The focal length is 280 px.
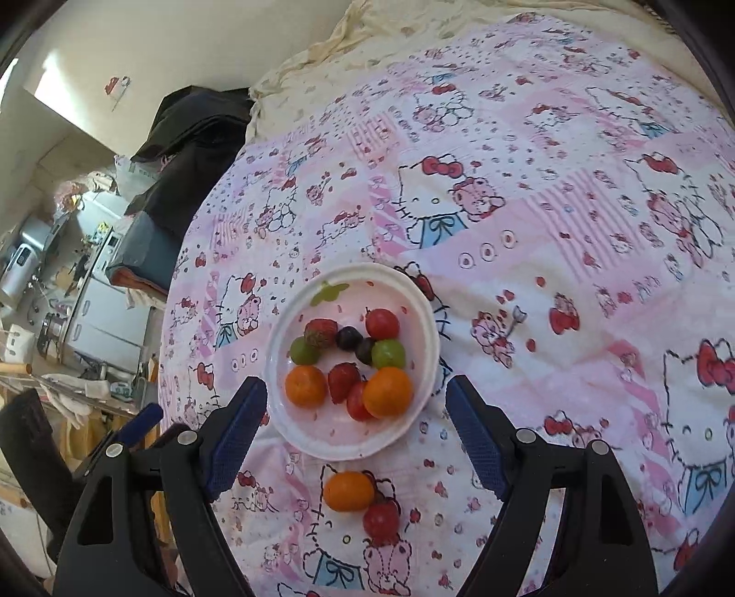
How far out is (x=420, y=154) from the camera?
0.321 metres

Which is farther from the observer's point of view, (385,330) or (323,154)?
(323,154)

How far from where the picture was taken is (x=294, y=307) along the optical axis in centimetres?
32.7

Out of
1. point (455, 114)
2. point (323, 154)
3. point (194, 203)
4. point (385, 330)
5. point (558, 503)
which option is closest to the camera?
point (558, 503)

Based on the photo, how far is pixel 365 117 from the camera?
43.7 cm

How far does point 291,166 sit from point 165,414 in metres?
0.532

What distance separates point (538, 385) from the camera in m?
0.173

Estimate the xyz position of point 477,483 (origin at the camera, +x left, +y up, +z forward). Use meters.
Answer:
(-0.091, -0.134, 0.169)

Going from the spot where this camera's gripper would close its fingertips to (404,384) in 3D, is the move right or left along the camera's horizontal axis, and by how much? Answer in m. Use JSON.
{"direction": "right", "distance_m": 0.035}

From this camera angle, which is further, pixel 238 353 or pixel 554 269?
pixel 238 353

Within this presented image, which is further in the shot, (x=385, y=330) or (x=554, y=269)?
(x=385, y=330)

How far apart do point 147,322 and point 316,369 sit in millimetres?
2762

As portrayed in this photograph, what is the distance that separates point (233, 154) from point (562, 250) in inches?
45.24

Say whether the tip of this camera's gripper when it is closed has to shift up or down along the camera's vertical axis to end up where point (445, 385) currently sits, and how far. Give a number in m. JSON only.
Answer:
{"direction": "down", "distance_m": 0.028}

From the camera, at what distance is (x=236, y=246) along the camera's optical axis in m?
0.474

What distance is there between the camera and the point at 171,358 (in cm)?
42.2

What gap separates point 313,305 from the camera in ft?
1.066

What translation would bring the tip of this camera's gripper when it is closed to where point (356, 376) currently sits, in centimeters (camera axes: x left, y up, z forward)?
(0.1, -2.9, 12.5)

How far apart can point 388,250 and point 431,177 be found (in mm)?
109

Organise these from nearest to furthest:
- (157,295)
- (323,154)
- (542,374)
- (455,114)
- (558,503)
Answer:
(558,503), (542,374), (455,114), (323,154), (157,295)

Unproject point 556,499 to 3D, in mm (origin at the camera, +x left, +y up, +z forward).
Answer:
(-135, -131, 120)

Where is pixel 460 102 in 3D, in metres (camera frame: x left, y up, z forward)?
(-0.155, 0.303, 0.321)

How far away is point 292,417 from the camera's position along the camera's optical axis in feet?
0.903

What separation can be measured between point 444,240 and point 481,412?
201 millimetres

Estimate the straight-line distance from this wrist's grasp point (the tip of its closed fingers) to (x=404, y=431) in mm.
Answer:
102

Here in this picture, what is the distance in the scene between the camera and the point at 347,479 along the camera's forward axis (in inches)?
7.97

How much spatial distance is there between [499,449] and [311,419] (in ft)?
0.767
